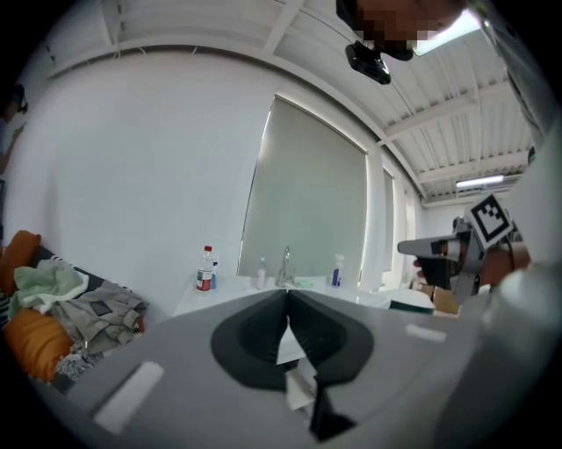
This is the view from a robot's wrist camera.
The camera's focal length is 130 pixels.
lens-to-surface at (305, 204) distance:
111.5 centimeters
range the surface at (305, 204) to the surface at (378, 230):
103.2 centimeters
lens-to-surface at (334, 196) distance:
126.9 centimeters
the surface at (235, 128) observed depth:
74.0 centimeters
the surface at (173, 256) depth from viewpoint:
57.3 centimeters
